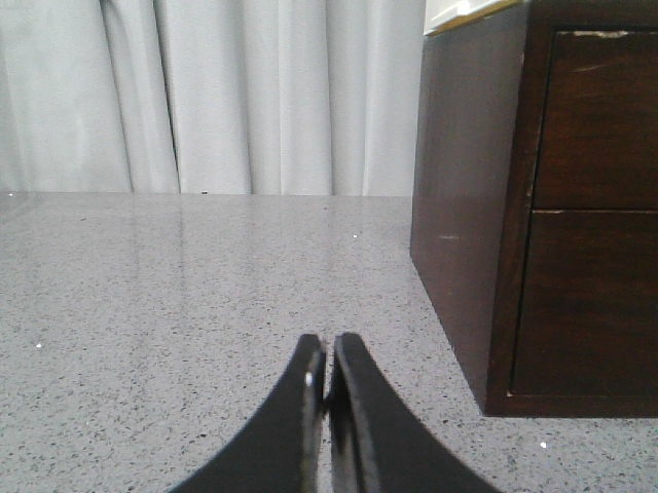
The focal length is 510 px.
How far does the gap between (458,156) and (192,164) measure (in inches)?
19.76

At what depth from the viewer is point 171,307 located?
1.311 ft

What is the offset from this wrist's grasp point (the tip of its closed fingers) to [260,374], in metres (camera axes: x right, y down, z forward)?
(-0.042, 0.058, 0.195)

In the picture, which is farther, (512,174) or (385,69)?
(385,69)

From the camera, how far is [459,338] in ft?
1.062

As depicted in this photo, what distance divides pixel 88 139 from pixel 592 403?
70.5 cm

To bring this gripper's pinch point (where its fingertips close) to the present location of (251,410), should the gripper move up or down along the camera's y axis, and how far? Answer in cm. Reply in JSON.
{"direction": "down", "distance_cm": 6.8}

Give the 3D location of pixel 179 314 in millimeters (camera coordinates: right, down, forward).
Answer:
(-114, 68, 386)

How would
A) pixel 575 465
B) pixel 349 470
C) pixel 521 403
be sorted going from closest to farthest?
pixel 349 470, pixel 575 465, pixel 521 403

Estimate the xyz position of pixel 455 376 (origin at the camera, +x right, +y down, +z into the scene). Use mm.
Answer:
(77, 92, 311)

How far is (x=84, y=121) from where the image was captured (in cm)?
72.6

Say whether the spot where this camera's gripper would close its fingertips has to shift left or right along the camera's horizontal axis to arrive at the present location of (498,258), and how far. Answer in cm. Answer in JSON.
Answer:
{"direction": "right", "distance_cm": 8.3}

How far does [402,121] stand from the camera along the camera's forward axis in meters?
0.718

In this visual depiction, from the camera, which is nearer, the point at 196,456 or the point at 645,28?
the point at 645,28

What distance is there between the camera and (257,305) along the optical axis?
40.2 cm

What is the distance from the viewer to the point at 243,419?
0.272 metres

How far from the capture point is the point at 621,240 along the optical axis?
0.799 ft

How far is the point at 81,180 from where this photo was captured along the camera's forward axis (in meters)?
0.756

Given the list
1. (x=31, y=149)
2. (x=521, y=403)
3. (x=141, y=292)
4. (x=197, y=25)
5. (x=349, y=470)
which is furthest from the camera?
(x=31, y=149)

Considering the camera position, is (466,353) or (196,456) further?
(466,353)

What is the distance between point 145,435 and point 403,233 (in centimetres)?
38.1

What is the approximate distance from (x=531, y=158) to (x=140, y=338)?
10.84 inches

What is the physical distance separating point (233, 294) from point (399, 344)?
150 millimetres

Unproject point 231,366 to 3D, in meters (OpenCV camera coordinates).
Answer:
(-0.062, 0.088, 0.320)

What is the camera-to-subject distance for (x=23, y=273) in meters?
0.465

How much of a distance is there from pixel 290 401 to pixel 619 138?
0.702 ft

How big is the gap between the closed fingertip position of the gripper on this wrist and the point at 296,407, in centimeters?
3.6
